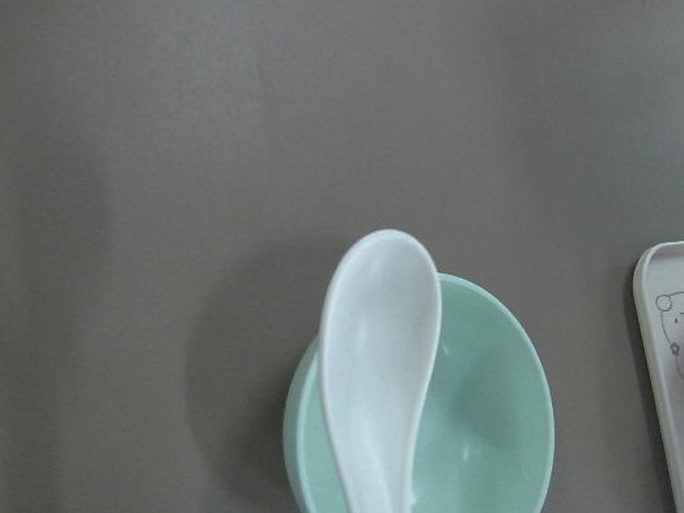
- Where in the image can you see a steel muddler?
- I can't see the steel muddler here.
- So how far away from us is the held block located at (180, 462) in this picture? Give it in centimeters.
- I can't find the held block in this picture.
- Estimate how far from the lens the spoon located at (374, 357) is. Give it in centimeters.
- 17.3 centimeters from the camera.
- Give me the range from the camera to point (196, 266). Give it in centimeters.
- 27.6 centimeters, roughly.
- Work out how far point (268, 262) is from the camera's viewpoint. Give it in centimeters.
- 29.4 centimeters.
